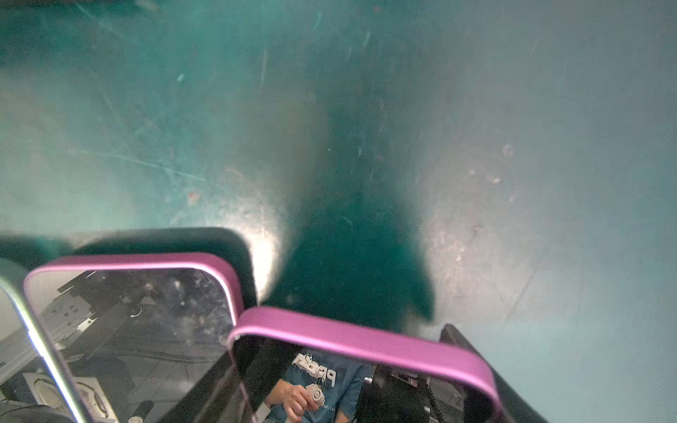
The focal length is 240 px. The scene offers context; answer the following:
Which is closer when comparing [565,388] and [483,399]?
[483,399]

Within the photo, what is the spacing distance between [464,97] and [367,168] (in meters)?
0.037

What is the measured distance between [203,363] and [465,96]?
13.8 cm

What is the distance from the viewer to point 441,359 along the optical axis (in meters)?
0.062

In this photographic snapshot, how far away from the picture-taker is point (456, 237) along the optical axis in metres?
0.090

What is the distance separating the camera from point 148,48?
0.229 ft

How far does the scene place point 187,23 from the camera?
0.068 metres

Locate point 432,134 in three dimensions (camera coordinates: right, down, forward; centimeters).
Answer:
(2.7, -2.2, 7.9)

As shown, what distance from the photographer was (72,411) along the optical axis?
0.326 feet

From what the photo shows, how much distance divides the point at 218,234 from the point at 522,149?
0.111 meters

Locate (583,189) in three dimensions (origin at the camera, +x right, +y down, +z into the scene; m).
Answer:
(0.084, -0.005, 0.086)

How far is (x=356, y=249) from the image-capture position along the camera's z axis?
0.090m

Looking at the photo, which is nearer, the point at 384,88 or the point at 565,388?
the point at 384,88

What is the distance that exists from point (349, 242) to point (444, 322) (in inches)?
2.10

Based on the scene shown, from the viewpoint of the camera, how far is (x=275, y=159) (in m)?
0.080

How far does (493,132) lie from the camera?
0.260ft
